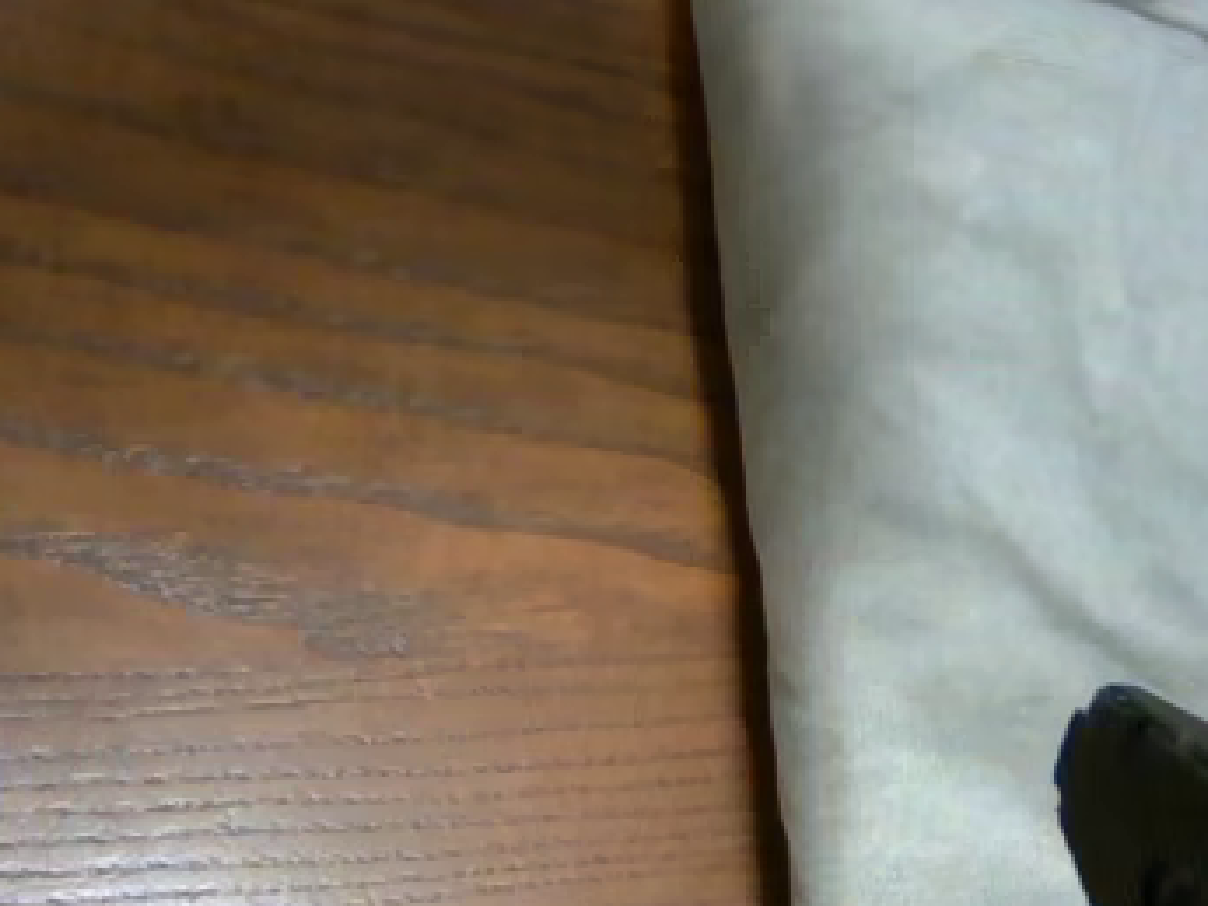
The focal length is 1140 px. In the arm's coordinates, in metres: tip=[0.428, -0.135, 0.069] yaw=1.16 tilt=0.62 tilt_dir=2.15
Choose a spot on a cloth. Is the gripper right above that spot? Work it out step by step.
Cloth: at (1188, 260)
Where the gripper would land: (324, 601)
Offset right in the image ≈ 0.164 m
Offset up in the image ≈ 0.059 m
Image right, in the arm's axes = (cos(yaw), sin(yaw)) = (cos(1.16), sin(1.16)) = (0.399, 0.917)
Image up, in the arm's axes = (-sin(yaw), cos(yaw)) = (-0.917, 0.399)
Move = offset right * image right + offset up * image up = 0.164 * (0.399, 0.917) + 0.059 * (-0.917, 0.399) = (0.011, 0.174) m
New position = tip + move = (0.428, -0.135) + (0.011, 0.174) = (0.439, 0.039) m
Distance to move = sqrt(0.011^2 + 0.174^2) = 0.174 m
Lined up (within 0.02 m)? 0.174 >= 0.02, so no
